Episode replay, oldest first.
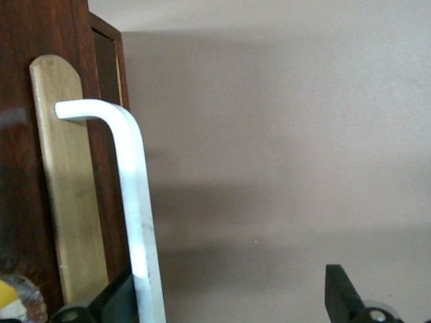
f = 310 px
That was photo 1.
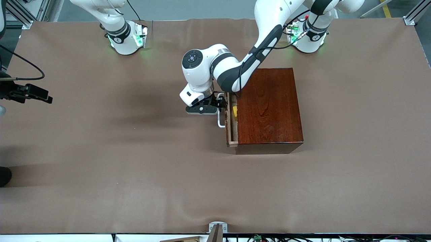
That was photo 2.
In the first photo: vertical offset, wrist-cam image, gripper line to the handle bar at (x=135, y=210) Up: 4.7 cm.
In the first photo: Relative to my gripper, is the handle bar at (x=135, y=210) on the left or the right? Left.
